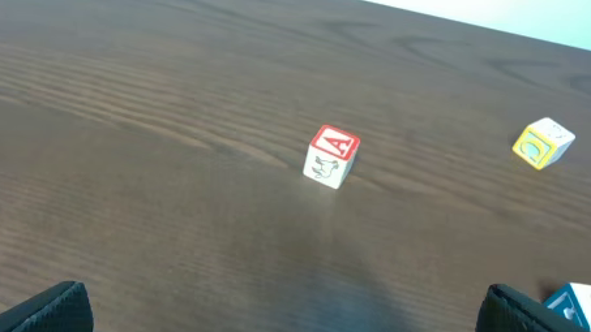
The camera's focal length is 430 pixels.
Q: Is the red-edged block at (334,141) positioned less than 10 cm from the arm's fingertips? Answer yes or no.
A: No.
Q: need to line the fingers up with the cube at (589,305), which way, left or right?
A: Easy: right.
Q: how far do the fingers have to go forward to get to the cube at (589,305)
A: 10.6 cm ahead.
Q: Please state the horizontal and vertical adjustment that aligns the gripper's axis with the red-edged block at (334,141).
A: Go 3.9 cm to the right and 5.4 cm down.
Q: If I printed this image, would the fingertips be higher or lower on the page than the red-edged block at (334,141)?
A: The fingertips are lower in the image.
